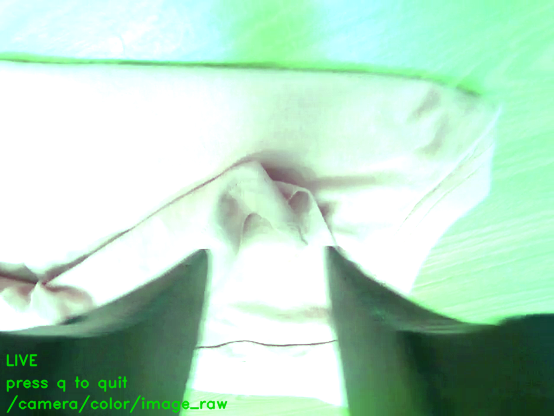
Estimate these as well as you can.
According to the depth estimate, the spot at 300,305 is 221 mm from the camera.
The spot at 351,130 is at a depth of 172 mm.
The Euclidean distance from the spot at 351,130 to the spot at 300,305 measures 115 mm.
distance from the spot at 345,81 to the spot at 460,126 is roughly 59 mm
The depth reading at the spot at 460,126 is 163 mm.
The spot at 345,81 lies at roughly 159 mm from the camera.
